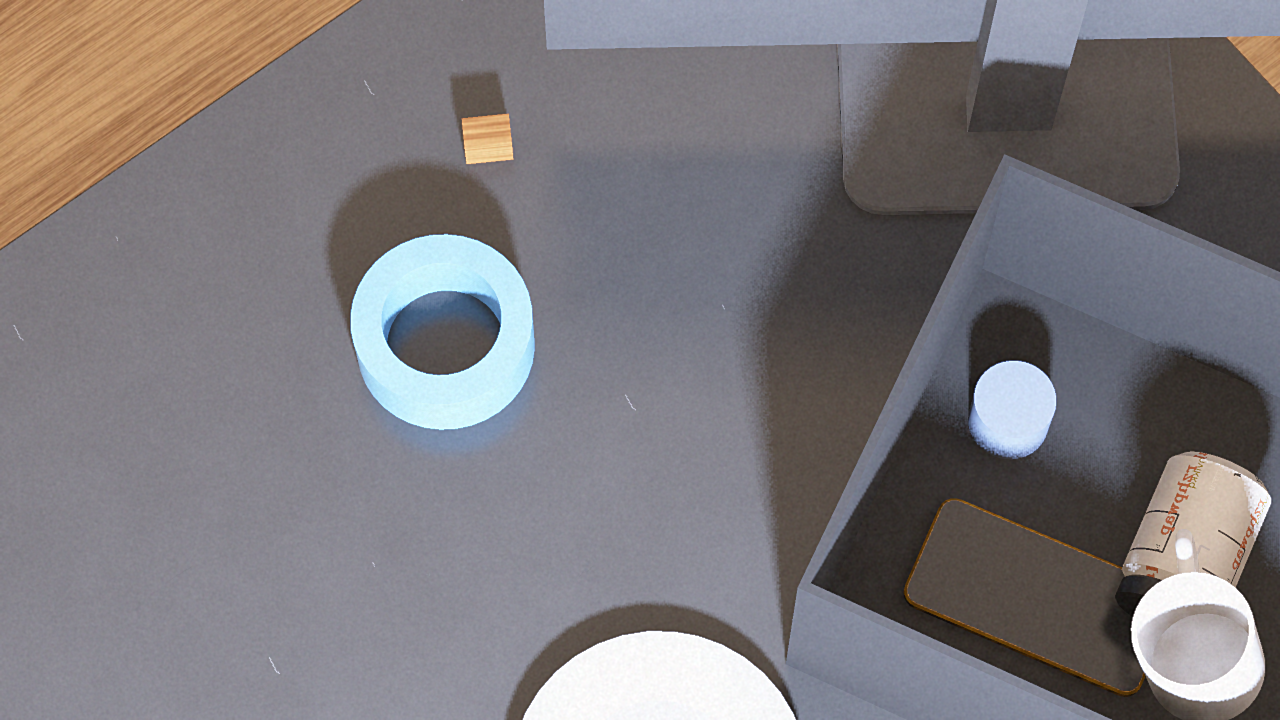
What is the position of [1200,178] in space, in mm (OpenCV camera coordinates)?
(368, -119, 2170)

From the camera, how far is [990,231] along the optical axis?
2071 mm

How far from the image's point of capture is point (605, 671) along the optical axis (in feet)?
6.693

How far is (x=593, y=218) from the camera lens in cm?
216.1

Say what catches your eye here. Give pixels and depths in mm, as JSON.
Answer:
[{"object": "phone", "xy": [1026, 595], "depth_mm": 2061}, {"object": "mug", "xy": [1198, 642], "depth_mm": 1982}]

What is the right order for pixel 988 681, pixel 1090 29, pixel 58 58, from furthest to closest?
pixel 58 58
pixel 1090 29
pixel 988 681

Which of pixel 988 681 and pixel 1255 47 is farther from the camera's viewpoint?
pixel 1255 47

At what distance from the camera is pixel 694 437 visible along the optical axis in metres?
2.109

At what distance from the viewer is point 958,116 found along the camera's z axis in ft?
7.135

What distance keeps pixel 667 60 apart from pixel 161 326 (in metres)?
0.378

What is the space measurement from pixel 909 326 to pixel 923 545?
0.495 ft

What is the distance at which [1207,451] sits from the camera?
6.896 feet

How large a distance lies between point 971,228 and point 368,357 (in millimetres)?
390

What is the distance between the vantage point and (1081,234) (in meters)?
2.029

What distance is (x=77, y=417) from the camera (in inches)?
83.21

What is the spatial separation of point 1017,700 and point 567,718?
11.59 inches

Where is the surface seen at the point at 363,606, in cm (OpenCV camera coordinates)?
(-17.3, 15.4, 207.0)

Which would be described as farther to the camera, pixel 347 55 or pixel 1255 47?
pixel 1255 47
